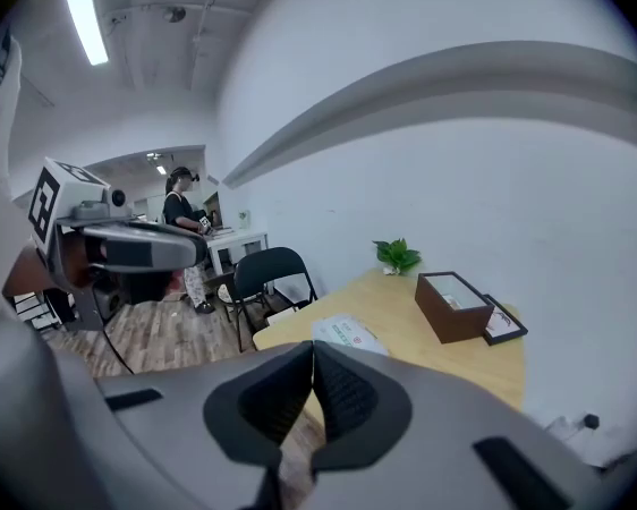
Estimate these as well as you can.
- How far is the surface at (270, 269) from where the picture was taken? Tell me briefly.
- 100.3 cm.
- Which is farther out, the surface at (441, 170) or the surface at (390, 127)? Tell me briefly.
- The surface at (390, 127) is more distant.
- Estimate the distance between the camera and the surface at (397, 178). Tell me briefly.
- 63.2 cm, roughly.
